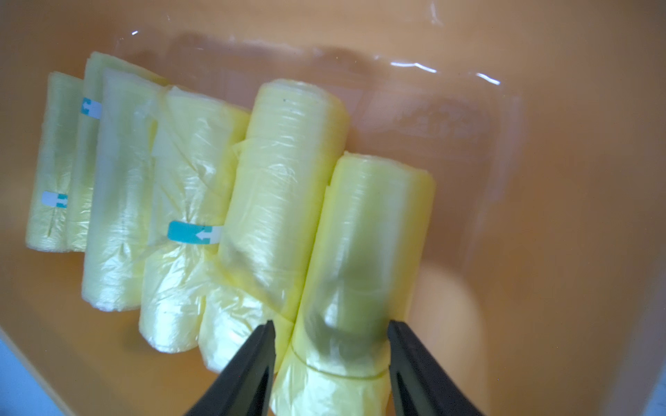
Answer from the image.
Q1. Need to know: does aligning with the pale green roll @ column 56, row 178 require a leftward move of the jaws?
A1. yes

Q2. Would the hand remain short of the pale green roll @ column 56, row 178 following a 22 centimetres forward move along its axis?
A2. no

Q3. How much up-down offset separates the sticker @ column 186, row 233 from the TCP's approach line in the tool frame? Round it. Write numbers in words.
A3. two centimetres up

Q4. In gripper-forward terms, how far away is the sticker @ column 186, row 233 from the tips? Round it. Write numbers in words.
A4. four centimetres

